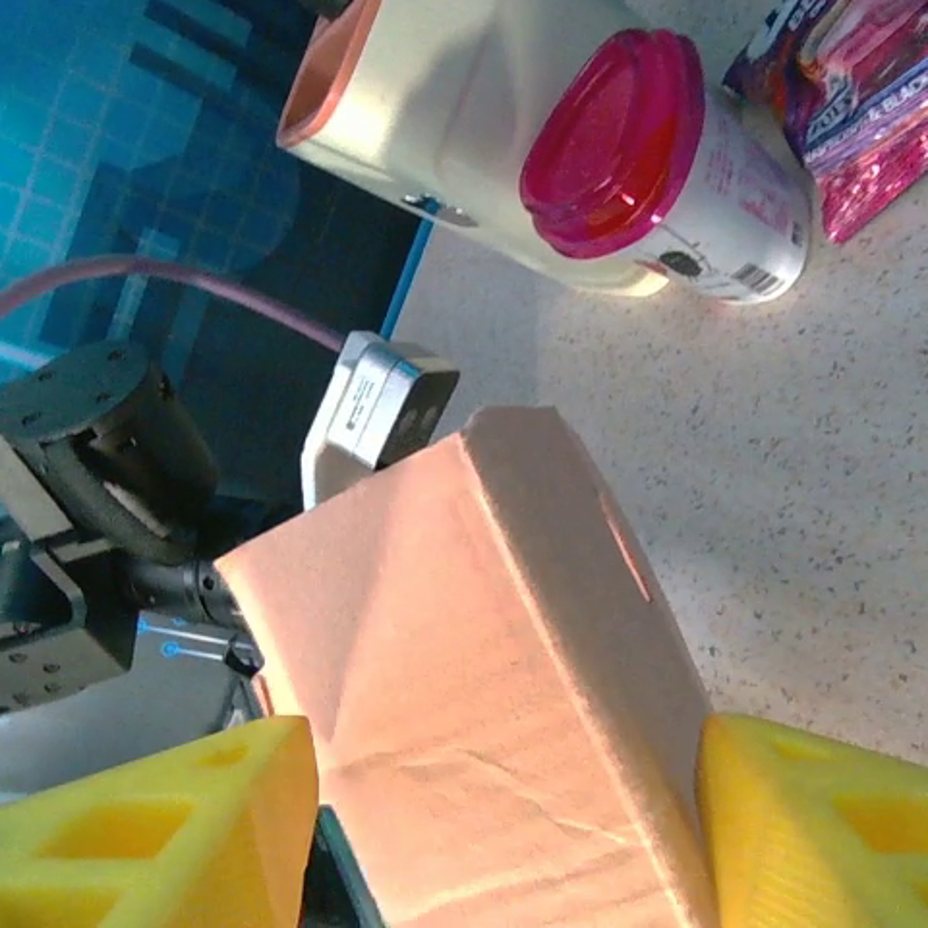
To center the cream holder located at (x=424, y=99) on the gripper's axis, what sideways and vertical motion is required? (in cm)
left 3.3 and up 7.3
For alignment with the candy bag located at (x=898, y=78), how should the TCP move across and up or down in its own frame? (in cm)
right 14.9 and up 8.0
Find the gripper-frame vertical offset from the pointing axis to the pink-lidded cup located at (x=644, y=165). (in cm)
up 5.0
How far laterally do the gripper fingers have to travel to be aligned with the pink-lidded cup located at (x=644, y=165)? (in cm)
right 5.4
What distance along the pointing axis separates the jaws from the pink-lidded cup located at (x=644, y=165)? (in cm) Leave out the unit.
23.4
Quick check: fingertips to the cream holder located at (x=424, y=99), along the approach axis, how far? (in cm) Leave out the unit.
29.6
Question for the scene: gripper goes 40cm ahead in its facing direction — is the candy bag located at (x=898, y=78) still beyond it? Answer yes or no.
No
